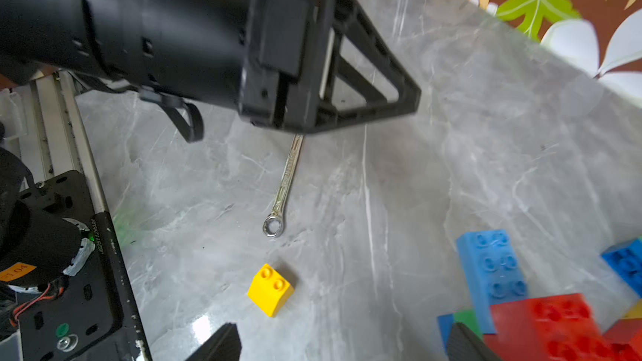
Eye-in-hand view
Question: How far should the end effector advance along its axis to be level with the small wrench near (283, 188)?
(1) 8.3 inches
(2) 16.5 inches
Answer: 1

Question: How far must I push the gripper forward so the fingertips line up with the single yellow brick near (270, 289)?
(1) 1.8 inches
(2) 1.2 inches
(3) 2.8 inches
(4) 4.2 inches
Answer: 4

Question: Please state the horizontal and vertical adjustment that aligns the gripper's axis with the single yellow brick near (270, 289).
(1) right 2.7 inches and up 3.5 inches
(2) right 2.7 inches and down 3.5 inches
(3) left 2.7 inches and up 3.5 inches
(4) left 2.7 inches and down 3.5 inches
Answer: 4

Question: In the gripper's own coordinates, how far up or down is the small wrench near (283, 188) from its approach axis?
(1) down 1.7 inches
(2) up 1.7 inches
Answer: 1

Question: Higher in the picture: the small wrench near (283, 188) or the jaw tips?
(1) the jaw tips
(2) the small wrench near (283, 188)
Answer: 2

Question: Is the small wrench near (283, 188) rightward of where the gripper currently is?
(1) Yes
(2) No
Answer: 2

